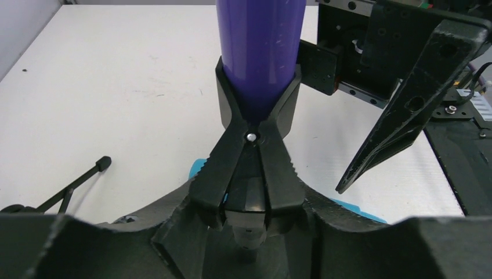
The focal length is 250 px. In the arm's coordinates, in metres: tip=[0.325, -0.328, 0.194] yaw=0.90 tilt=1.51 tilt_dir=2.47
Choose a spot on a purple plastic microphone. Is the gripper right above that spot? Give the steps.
Purple plastic microphone: at (260, 23)
Spot straight below the gripper: (246, 173)
Gap right in the picture ≈ 0.005 m
Gap up in the picture ≈ 0.017 m
Picture right, in the arm's axes = (cos(yaw), sin(yaw)) = (cos(0.90), sin(0.90)) = (0.622, 0.783)
Picture up, in the arm's axes = (-sin(yaw), cos(yaw)) = (-0.783, 0.622)
Move = gap right × picture right + gap up × picture up = 0.005 × (0.622, 0.783) + 0.017 × (-0.783, 0.622) = (-0.010, 0.014) m
New position = tip + move = (0.325, -0.328) + (-0.010, 0.014) = (0.315, -0.314) m
Distance to move = √((-0.010)² + 0.014²) = 0.017 m
Lined up (within 0.02 m)? 0.017 < 0.02, so yes
